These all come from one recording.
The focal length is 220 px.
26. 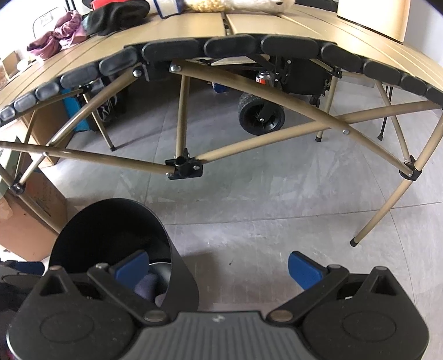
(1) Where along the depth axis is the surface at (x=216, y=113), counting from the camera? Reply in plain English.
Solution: The camera is 91.4 centimeters from the surface at (x=216, y=113).
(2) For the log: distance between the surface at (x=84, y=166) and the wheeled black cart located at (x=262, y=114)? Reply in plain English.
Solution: approx 73.7 centimeters
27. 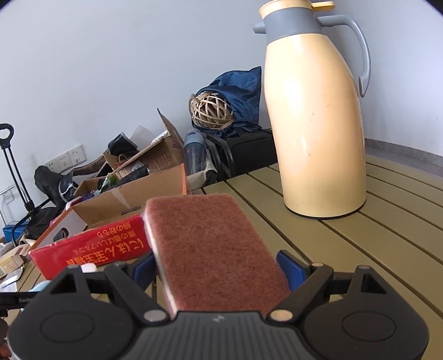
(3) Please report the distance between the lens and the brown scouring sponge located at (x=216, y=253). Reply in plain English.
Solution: About 11.1 centimeters from the camera.
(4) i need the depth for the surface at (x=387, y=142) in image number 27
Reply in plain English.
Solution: It's roughly 170.0 centimeters from the lens.
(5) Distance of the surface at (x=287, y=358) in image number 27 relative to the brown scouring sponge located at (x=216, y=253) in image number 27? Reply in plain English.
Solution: Straight line: 7.8 centimeters.
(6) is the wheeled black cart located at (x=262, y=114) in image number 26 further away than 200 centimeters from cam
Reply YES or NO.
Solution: NO
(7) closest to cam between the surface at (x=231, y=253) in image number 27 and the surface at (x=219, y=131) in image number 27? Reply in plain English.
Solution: The surface at (x=231, y=253) in image number 27 is in front.
